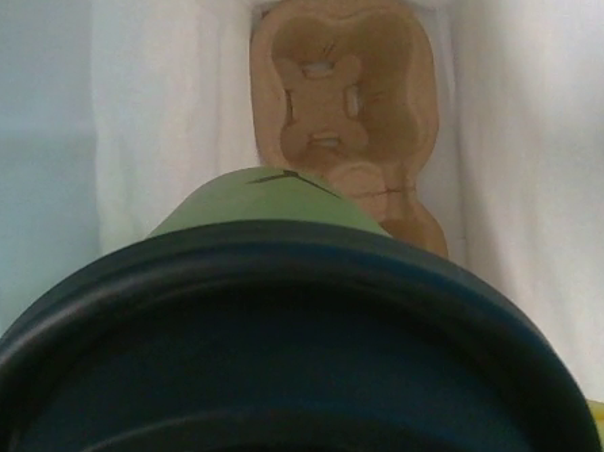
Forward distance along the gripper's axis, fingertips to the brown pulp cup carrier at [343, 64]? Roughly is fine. about 24 cm
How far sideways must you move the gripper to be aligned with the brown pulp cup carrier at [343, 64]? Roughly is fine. right by 4 cm
